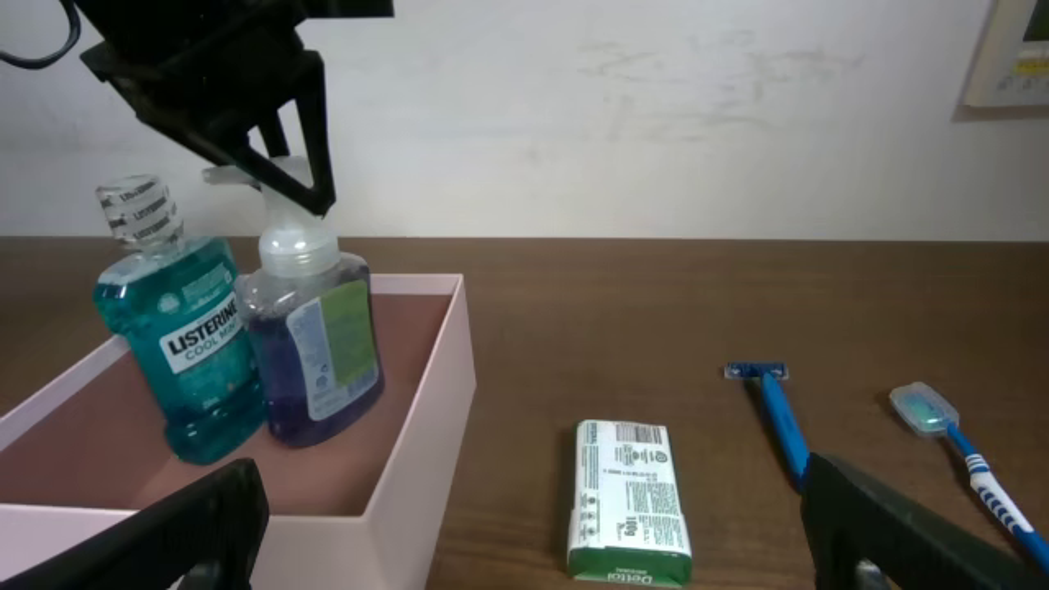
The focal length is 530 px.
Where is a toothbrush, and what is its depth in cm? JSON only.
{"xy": [926, 412], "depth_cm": 32.7}
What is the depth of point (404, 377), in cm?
38.9
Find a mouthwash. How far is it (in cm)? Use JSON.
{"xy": [166, 300], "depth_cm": 28.5}
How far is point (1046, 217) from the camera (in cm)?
55.0
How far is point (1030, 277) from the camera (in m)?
0.498
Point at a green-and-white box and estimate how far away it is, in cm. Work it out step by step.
Pixel: (628, 533)
Edge pixels: (574, 499), (679, 506)
Size in the image = √((679 − 574)² + (506 − 499)²) = 105 px
Actual size ≈ 5.1 cm
Distance from the camera = focal length × actual size ÷ size in the image = 530 × 5.1 ÷ 105 = 25.7 cm
